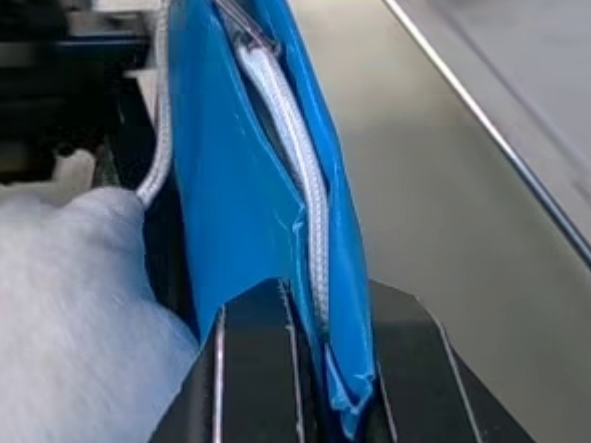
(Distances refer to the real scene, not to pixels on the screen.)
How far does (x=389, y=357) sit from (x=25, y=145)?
14.4 centimetres

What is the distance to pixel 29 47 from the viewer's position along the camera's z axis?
16.9cm

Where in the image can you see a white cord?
(163, 75)

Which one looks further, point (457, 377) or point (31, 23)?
point (31, 23)

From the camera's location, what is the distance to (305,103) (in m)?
0.10

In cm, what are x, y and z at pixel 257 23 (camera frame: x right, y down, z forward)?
(-0.6, -3.0, 12.0)

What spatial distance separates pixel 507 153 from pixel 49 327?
12.0cm

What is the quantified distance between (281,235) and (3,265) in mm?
47

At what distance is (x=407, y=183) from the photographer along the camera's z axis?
0.698ft

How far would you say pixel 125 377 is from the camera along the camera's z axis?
107mm

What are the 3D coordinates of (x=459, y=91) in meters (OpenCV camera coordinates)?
(0.042, -0.034, 0.210)

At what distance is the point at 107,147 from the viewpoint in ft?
0.60

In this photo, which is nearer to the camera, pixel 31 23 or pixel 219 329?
pixel 219 329

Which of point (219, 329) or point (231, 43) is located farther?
point (231, 43)

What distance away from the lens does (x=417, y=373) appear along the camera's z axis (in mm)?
71

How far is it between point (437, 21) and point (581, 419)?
125 mm

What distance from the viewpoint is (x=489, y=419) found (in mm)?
68

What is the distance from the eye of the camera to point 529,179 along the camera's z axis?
18.2 centimetres
